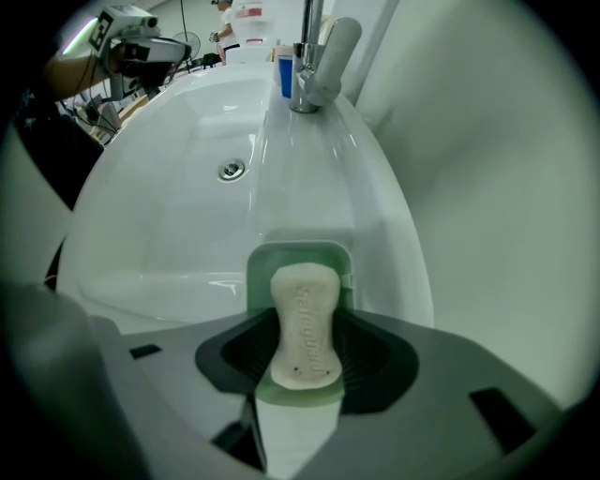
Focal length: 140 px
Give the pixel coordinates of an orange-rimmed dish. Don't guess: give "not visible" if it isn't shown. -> not visible
Locate a green soap dish and estimate the distance from the camera (metres). Don't guess: give "not visible" if it isn't shown. -> (298, 255), 0.13 metres
